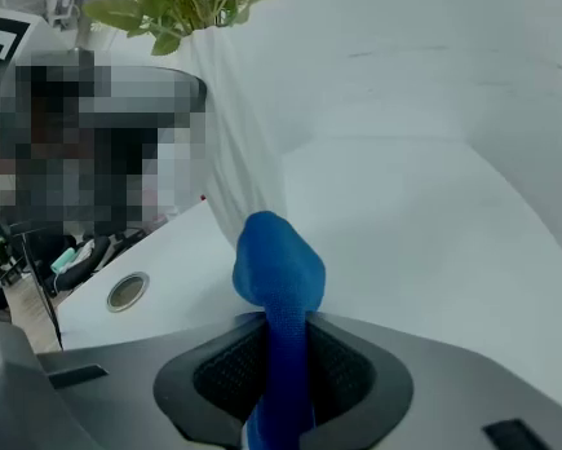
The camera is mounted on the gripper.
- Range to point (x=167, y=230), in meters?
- Approximately 0.338 m.
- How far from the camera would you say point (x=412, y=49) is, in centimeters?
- Approximately 40.2 cm.
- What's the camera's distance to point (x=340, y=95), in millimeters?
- Approximately 622 mm.
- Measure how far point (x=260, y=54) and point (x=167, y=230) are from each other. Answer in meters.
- Approximately 0.849 m.
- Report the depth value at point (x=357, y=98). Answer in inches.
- Approximately 23.6 in.
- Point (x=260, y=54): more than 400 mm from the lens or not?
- Yes.
